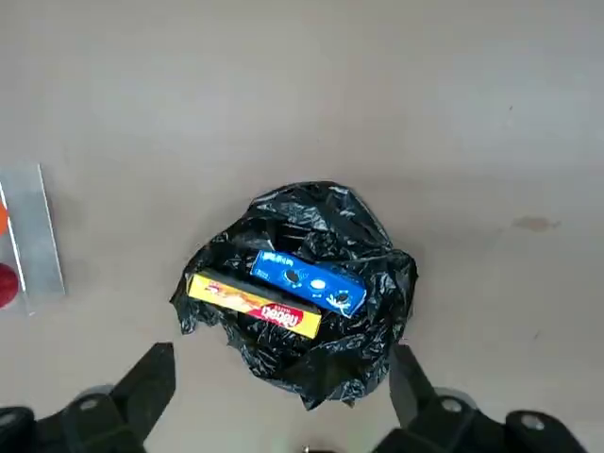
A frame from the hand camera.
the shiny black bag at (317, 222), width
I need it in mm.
roughly 333 millimetres
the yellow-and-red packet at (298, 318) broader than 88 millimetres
no
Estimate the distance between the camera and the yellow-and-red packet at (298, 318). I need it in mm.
roughly 544 millimetres
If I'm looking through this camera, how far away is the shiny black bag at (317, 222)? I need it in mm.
roughly 512 millimetres
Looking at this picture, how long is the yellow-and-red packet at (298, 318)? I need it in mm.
roughly 203 millimetres
